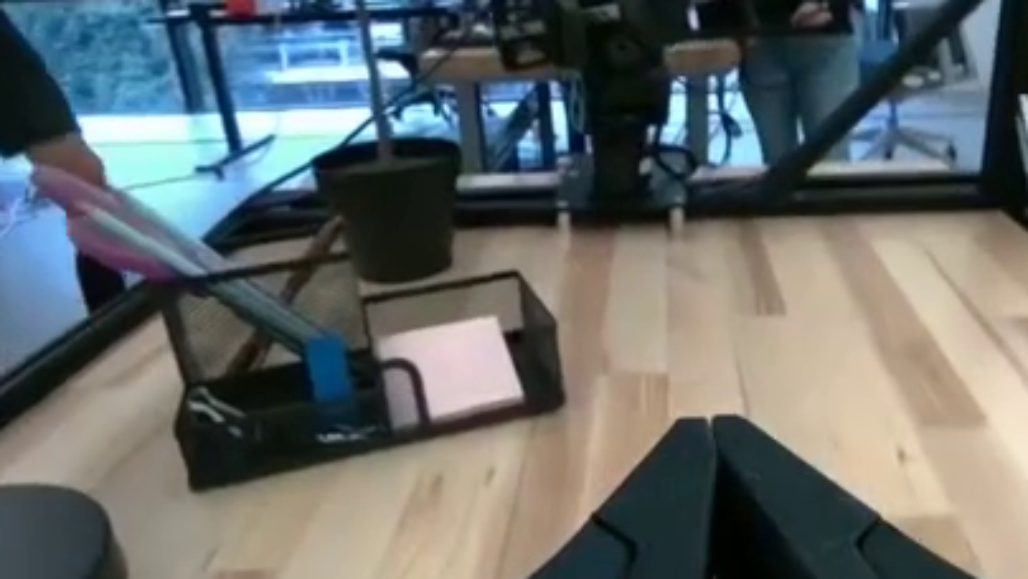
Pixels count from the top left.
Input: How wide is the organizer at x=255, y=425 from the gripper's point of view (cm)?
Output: Looks like 11.6 cm.
